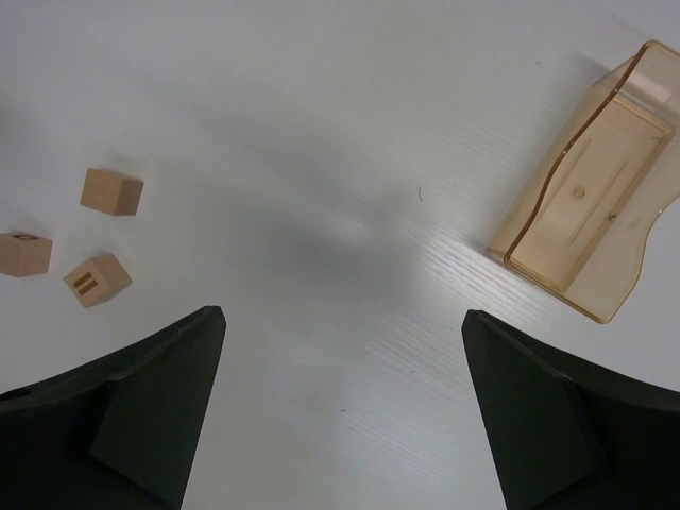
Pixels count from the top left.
The depth of the small wood block at x=24, y=252 is 0.333m.
The lateral offset of the small wood block at x=24, y=252 from the gripper fingertips is 0.256m left.
